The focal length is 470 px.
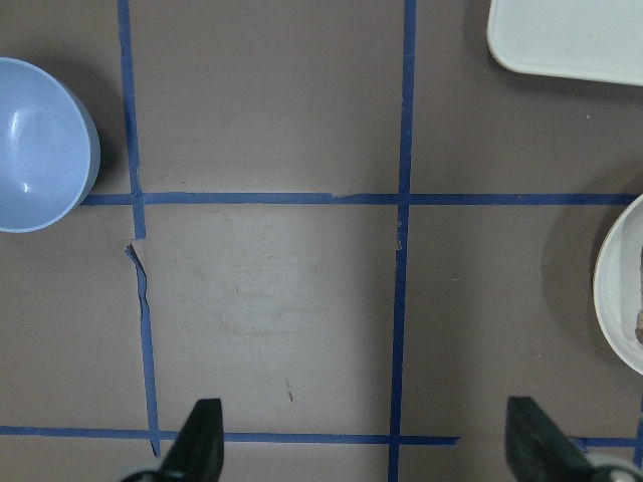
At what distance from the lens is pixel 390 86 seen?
0.397 metres

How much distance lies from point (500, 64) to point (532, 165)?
9.0 cm

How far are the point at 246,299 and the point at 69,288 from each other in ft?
0.552

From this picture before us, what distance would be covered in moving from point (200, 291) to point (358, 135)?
0.204 m

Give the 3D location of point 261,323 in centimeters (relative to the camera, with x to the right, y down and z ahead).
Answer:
(-5.9, 7.7, 44.1)

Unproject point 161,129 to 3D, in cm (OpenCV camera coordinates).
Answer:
(-14.3, -10.0, 41.0)

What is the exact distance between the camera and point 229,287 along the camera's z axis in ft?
1.429

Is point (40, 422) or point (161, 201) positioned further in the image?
point (40, 422)

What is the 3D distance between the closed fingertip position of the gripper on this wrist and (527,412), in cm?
5.4

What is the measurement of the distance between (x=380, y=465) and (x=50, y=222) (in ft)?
1.237

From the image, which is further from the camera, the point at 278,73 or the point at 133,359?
the point at 133,359

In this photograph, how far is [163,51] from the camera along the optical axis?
0.398m

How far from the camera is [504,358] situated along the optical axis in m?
0.441

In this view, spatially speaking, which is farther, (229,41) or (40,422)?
(40,422)

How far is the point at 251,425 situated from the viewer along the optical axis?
18.17 inches

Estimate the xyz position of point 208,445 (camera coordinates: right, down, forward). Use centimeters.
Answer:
(-3.2, 5.6, 12.9)

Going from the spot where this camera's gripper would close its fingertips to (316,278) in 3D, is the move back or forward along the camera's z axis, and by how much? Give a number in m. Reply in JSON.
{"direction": "forward", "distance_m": 0.271}

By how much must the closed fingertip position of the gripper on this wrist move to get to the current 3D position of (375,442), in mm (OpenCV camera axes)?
(38, 140, 301)

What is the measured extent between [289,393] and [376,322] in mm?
110

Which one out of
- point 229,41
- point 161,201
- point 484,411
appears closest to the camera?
point 229,41

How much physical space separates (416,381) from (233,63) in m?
0.334

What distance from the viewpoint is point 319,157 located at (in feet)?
1.346

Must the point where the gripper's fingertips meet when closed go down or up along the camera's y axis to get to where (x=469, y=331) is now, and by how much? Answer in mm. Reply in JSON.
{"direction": "down", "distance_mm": 26}

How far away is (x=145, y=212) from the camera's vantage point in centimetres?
42.4

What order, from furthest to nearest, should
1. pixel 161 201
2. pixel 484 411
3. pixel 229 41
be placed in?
pixel 484 411, pixel 161 201, pixel 229 41

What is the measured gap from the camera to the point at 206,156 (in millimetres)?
413

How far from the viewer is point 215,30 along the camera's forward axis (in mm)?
393
